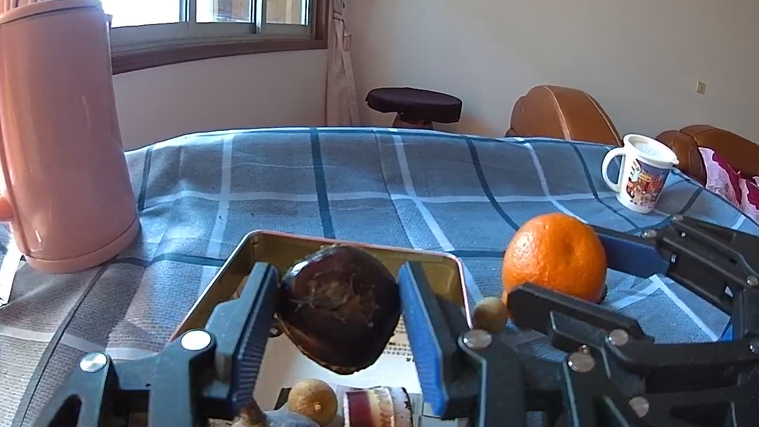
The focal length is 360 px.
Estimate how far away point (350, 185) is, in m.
0.396
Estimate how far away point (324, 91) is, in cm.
247.7
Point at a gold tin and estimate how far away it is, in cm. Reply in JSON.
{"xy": [242, 255], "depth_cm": 23.6}
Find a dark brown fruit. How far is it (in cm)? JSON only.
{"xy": [338, 315], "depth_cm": 10.8}
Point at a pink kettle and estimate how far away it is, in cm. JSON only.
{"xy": [60, 136], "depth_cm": 22.6}
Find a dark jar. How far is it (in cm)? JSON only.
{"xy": [377, 420], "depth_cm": 13.2}
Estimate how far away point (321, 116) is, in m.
2.497
